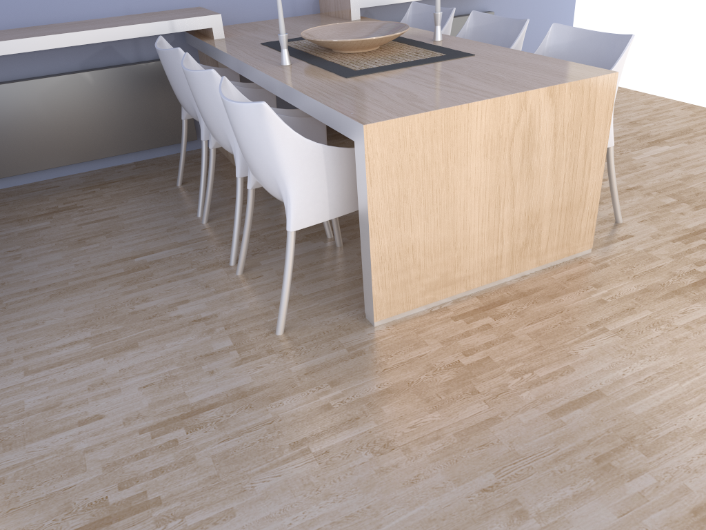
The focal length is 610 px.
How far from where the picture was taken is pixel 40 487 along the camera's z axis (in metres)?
1.60

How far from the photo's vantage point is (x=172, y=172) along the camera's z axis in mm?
3608

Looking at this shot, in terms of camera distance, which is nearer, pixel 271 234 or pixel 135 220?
pixel 271 234

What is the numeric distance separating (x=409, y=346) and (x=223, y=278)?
0.88 meters

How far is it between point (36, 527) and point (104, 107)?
265 cm

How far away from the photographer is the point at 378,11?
4114 millimetres

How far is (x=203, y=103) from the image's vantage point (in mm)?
2407

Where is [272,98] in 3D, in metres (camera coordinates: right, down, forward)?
(-0.37, -0.77, 2.83)

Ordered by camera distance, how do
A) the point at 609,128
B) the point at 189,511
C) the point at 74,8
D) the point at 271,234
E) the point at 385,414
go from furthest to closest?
the point at 74,8 > the point at 271,234 > the point at 609,128 > the point at 385,414 > the point at 189,511

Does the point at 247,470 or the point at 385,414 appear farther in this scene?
the point at 385,414

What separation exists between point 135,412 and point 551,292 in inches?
58.5

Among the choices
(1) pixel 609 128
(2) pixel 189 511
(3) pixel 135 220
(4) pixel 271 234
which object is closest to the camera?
(2) pixel 189 511

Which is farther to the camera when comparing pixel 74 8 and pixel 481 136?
pixel 74 8

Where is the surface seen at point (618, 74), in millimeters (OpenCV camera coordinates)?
(1027, -737, 2363)

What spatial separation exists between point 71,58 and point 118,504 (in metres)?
2.77

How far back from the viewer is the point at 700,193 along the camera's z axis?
2.91m

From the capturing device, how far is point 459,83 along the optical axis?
213 centimetres

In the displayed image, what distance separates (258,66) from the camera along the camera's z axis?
2596 mm

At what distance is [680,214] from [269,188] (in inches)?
73.7

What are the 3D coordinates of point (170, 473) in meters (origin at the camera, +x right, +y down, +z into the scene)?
(-0.48, 0.55, 1.62)

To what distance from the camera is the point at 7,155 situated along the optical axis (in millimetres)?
3422

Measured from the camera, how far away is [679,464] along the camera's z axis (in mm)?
1537

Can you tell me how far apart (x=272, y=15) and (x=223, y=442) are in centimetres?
295
